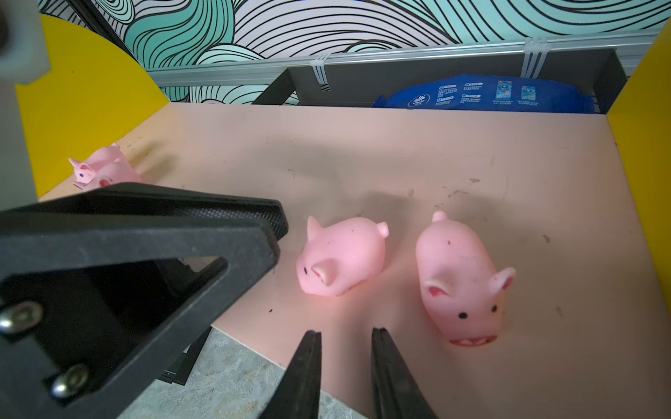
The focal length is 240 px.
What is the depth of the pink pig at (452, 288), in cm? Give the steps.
Real size ≈ 3.2 cm
Opposite edges: (429, 314), (486, 252)
Size in the image = √((486 - 429)² + (314 - 252)²) = 84 px
Depth = focal length · real size / size in the image = 240 · 3.2 / 84 = 9.1 cm
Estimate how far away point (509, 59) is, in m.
0.264
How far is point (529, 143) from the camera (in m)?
0.150
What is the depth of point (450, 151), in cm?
16.0
